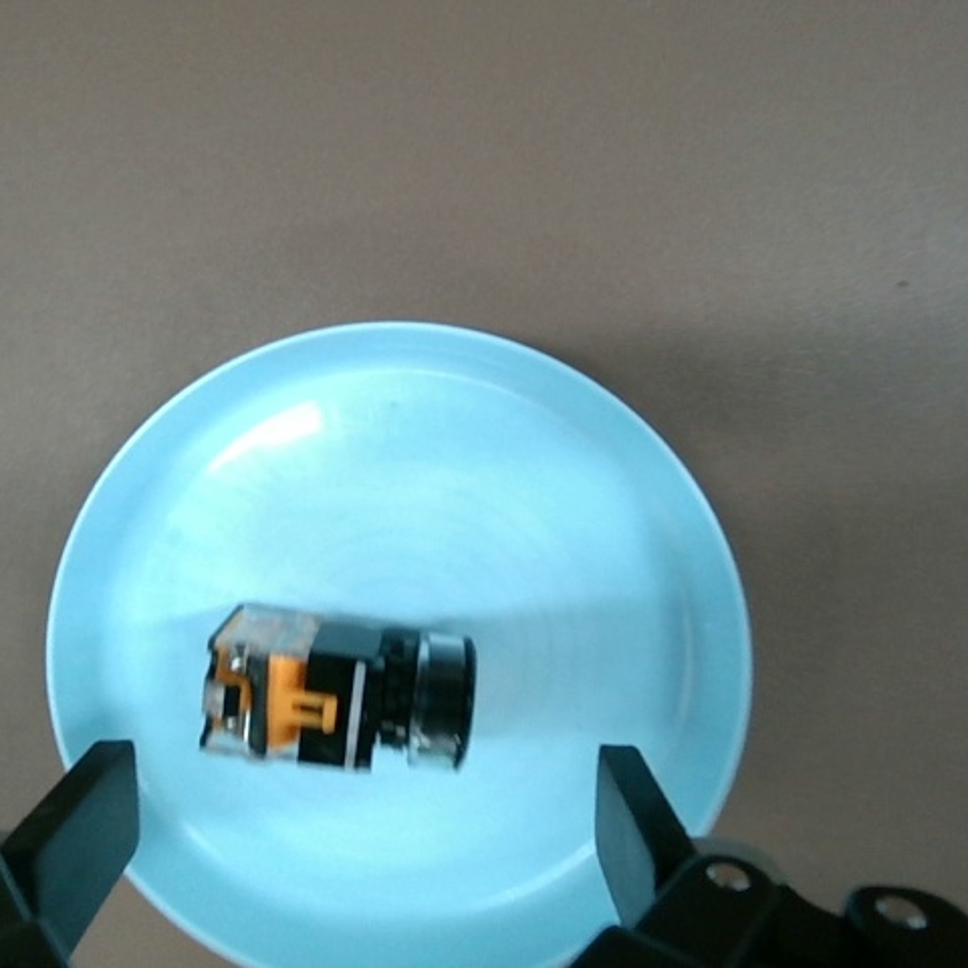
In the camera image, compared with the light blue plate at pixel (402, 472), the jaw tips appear lower.
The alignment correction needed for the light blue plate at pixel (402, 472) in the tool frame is 7mm right and 63mm up.
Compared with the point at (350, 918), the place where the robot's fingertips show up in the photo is higher.
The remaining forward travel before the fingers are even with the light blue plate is 53mm.
